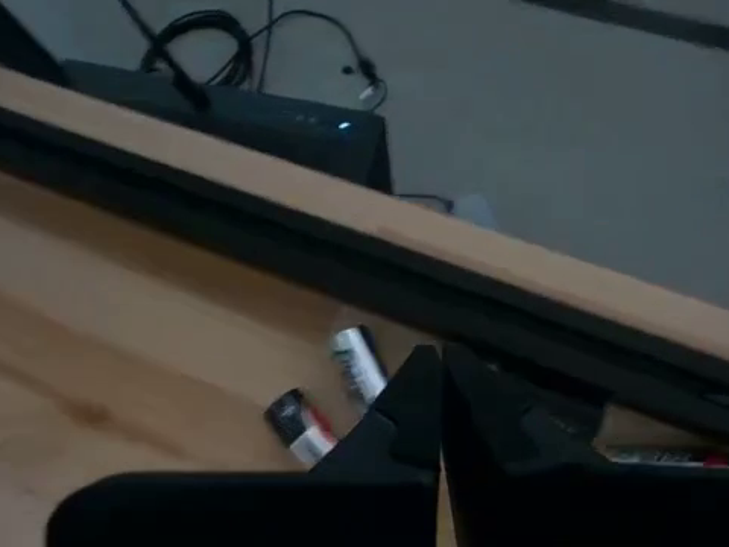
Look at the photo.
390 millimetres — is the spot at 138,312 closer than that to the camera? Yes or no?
yes
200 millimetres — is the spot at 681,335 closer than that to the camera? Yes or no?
yes
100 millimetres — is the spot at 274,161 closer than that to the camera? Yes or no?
no
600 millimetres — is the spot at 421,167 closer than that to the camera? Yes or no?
no
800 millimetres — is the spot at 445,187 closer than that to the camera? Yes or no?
no
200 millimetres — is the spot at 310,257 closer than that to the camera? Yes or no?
yes
